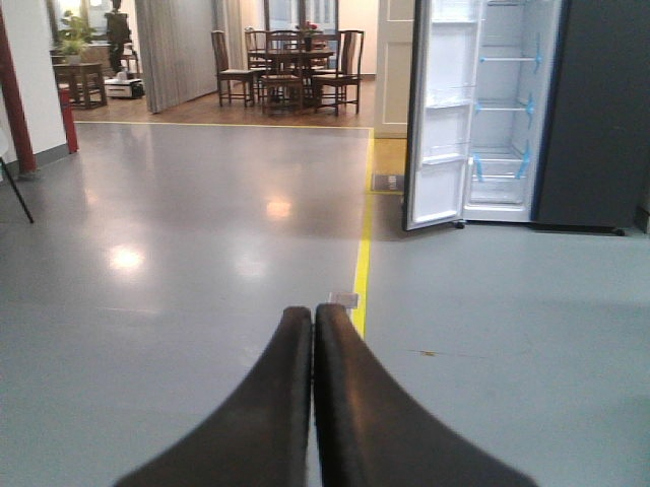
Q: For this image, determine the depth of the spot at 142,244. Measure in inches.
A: 98.9
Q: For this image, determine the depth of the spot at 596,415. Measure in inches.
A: 53.8
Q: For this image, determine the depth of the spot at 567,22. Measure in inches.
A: 89.6
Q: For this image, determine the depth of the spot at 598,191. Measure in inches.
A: 98.7
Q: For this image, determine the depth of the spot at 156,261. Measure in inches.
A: 91.7
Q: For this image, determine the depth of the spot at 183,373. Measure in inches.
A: 61.3
